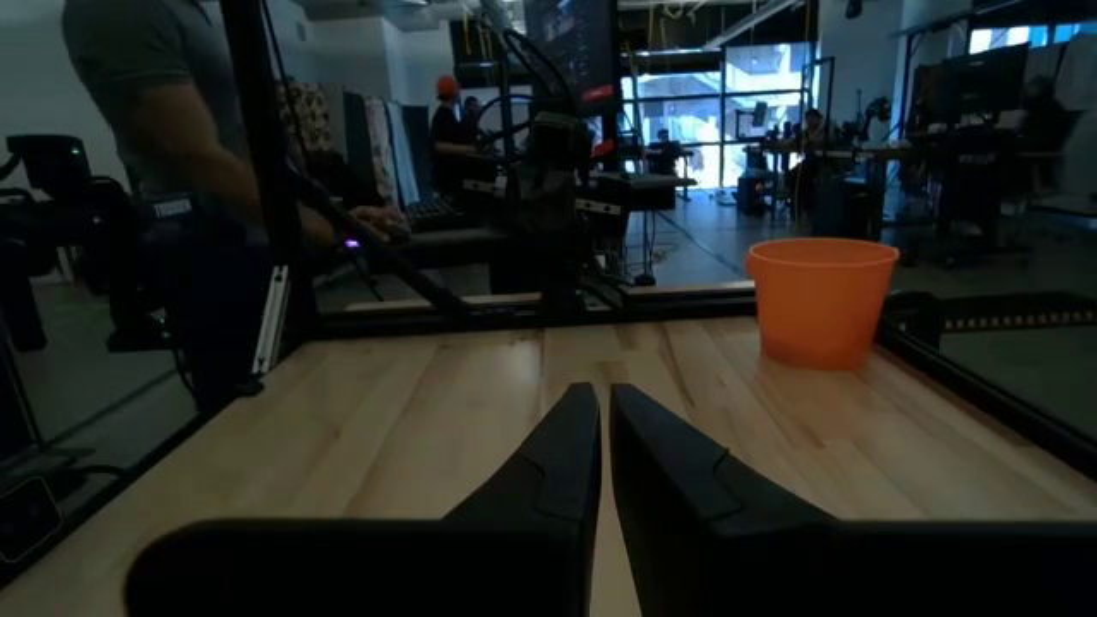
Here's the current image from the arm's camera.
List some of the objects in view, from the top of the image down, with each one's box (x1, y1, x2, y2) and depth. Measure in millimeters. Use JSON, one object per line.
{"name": "black computer monitor", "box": [525, 0, 619, 117], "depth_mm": 1218}
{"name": "black computer monitor", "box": [938, 45, 1028, 125], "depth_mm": 3849}
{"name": "orange plastic bucket", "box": [746, 238, 900, 370], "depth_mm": 551}

